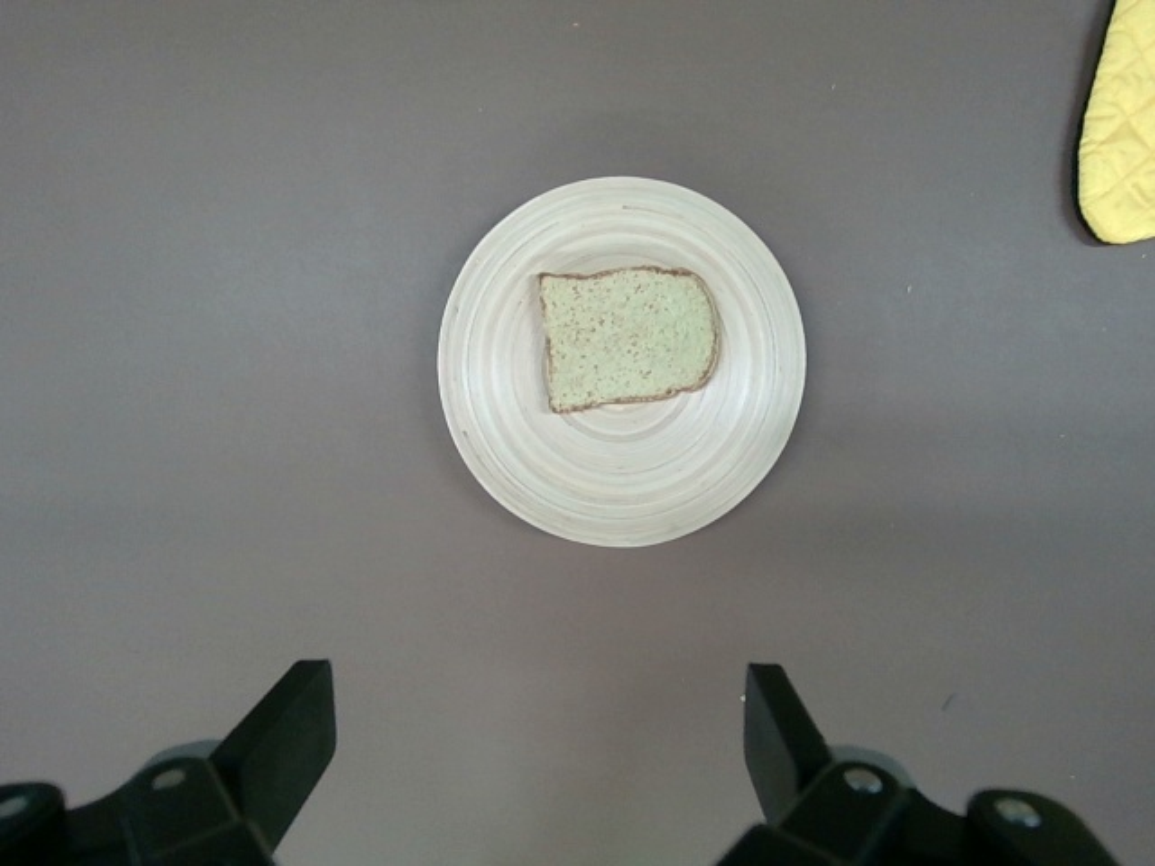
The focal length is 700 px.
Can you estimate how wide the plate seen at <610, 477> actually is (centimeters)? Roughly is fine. 30
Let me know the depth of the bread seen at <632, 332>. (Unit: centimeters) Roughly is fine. 58
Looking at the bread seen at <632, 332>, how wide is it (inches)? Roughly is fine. 6
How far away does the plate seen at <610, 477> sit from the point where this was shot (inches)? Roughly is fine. 24
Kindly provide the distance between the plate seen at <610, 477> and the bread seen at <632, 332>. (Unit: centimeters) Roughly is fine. 13
